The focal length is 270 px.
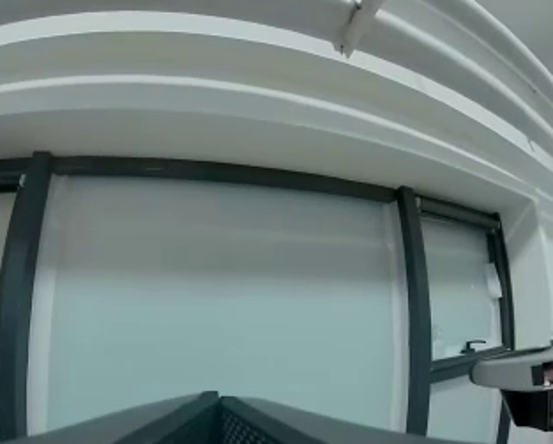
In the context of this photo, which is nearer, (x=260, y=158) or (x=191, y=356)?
(x=191, y=356)

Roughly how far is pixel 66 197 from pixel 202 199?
0.61m

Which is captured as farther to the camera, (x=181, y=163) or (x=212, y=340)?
(x=181, y=163)

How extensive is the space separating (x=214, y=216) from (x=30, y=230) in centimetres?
76.3

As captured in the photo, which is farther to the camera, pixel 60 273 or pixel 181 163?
pixel 181 163

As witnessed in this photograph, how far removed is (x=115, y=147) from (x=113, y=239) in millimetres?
389

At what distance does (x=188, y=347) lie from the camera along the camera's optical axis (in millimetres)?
904

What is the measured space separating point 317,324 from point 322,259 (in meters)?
0.30

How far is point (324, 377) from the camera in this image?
1038 mm

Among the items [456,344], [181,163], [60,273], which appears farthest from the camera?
[456,344]

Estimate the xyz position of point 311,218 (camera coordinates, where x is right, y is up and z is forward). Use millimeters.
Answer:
(168, 18, 1296)

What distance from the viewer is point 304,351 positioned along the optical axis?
105.2cm

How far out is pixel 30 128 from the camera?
0.73 m

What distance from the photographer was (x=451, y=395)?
3.881ft

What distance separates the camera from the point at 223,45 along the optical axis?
0.88 meters

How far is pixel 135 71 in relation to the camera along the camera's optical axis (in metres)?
0.86

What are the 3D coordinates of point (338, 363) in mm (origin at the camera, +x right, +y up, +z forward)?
(293, -608, 1081)

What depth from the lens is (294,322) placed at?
1.08 m

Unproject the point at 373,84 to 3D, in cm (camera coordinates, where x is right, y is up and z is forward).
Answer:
(42.3, 58.5, 110.5)

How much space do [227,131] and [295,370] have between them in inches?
39.21

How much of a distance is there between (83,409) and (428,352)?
1.52m

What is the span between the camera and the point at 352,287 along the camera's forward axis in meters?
1.23

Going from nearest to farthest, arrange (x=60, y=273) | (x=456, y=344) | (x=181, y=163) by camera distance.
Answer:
(x=60, y=273) < (x=181, y=163) < (x=456, y=344)
